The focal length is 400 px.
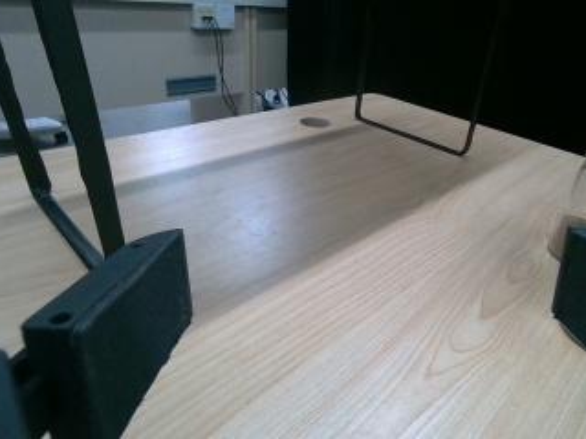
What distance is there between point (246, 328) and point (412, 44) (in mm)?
1220

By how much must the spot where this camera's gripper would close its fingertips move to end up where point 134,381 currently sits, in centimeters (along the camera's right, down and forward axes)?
(-4.8, 2.1, -4.0)

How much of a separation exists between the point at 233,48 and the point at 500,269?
1.717 metres

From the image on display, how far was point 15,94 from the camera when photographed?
1.222ft

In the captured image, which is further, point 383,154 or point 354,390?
point 383,154

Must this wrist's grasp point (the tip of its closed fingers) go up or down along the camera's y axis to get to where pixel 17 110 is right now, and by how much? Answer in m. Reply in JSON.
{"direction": "up", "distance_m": 0.104}

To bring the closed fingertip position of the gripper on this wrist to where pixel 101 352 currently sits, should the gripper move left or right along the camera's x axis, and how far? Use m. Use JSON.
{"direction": "left", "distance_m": 0.049}

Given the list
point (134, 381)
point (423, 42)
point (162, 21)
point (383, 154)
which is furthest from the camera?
point (162, 21)

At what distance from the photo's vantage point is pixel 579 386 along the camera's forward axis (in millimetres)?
239

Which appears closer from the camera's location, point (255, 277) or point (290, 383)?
point (290, 383)

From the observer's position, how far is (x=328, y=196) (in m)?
0.455

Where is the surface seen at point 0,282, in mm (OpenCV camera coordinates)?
(-214, 47, 313)

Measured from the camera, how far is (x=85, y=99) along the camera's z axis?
0.688 ft

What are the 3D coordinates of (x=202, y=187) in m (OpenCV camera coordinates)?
(-0.101, -0.036, 0.463)

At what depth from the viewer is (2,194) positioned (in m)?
0.427

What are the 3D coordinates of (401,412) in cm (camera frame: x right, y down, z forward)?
(6.3, 11.2, 22.4)

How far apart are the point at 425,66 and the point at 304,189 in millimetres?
955

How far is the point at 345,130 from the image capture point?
26.16 inches

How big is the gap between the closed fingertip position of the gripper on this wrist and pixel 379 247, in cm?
26.6

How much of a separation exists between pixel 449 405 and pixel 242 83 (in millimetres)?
1868

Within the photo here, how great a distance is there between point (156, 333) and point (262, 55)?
6.514 feet

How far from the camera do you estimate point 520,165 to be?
1.861 ft

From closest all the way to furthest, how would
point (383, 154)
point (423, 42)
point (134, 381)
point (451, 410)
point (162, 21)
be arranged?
point (134, 381)
point (451, 410)
point (383, 154)
point (423, 42)
point (162, 21)

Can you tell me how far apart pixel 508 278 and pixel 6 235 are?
1.439ft

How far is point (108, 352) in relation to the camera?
65 mm

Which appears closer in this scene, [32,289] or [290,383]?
[290,383]

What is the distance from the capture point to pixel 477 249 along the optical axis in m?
0.371
